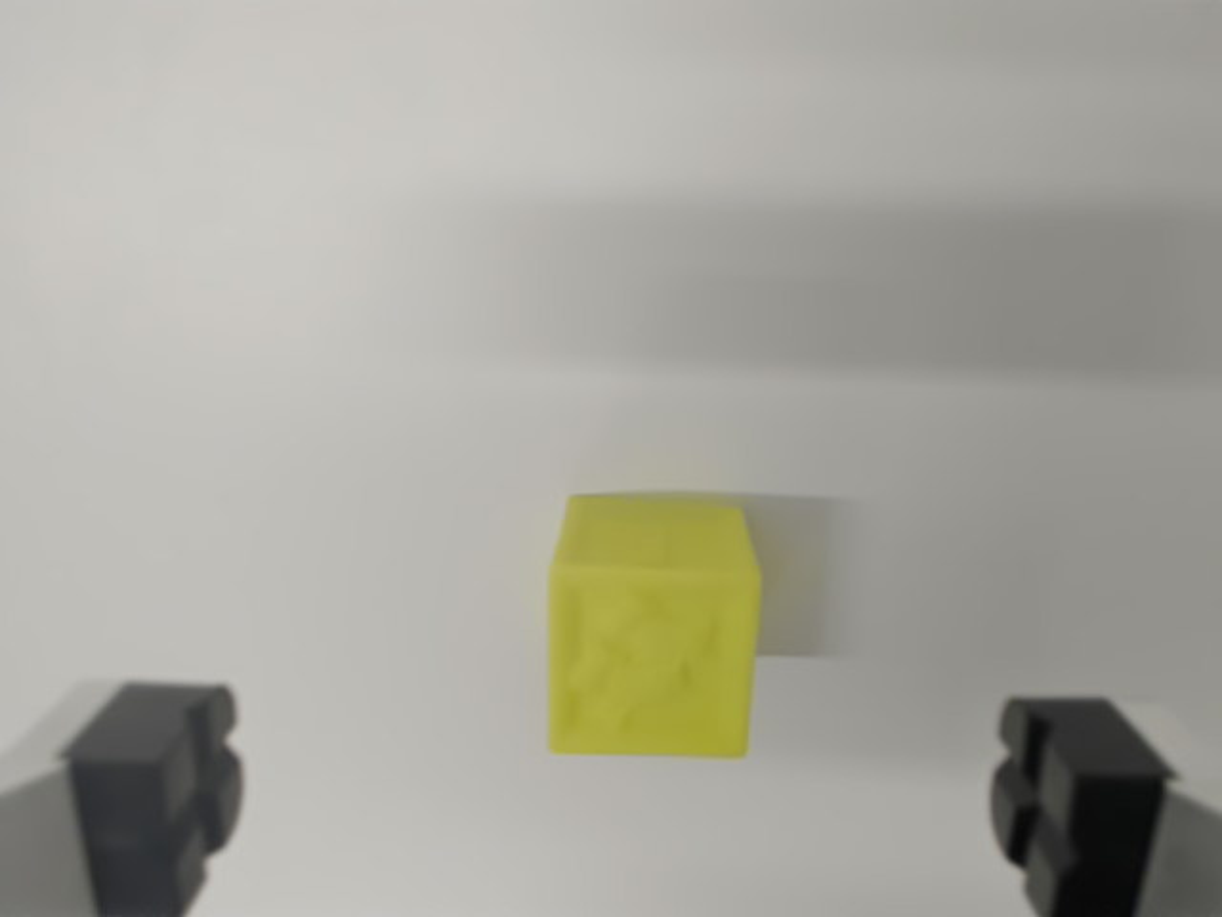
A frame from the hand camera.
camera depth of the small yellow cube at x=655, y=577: 25 cm
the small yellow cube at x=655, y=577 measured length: 7 cm
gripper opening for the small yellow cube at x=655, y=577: 5 cm
